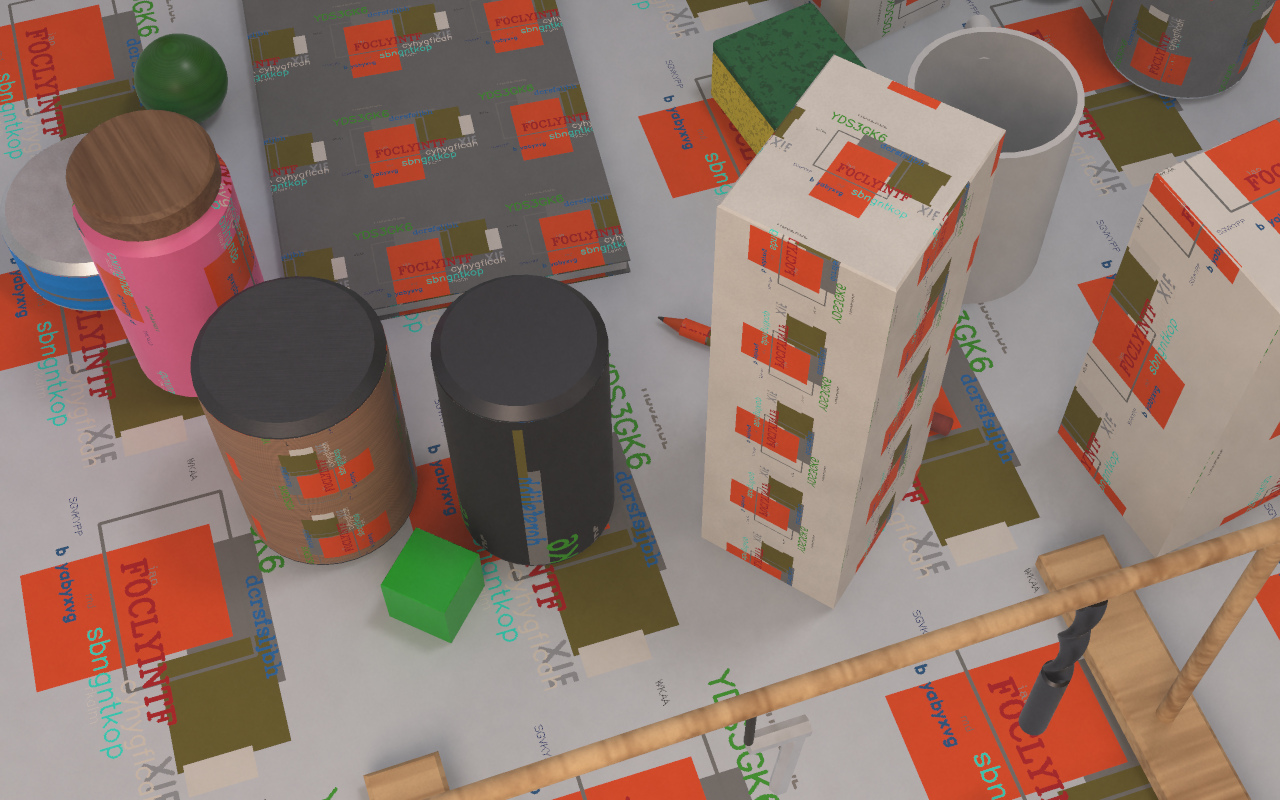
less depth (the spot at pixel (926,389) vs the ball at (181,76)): The spot at pixel (926,389).
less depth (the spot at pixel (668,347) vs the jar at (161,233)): The jar at (161,233).
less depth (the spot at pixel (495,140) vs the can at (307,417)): The can at (307,417).
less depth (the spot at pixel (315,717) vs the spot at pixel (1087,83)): The spot at pixel (315,717).
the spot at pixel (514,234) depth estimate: 80.6 cm.
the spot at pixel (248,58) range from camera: 88.1 cm.
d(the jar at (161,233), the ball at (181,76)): 17.7 cm.
